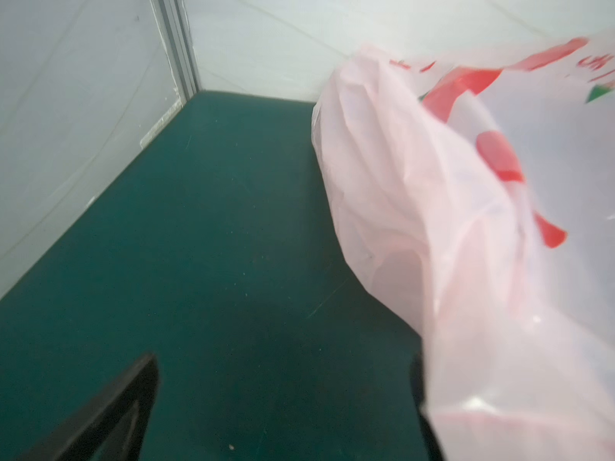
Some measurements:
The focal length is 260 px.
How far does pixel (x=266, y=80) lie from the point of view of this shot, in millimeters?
383 millimeters
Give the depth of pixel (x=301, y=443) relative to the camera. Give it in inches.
5.9 inches
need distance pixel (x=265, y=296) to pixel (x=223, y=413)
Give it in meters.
0.075 meters
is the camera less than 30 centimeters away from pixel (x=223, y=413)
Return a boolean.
true
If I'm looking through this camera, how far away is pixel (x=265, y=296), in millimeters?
200 millimeters
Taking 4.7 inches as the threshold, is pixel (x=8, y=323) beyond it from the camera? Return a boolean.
true
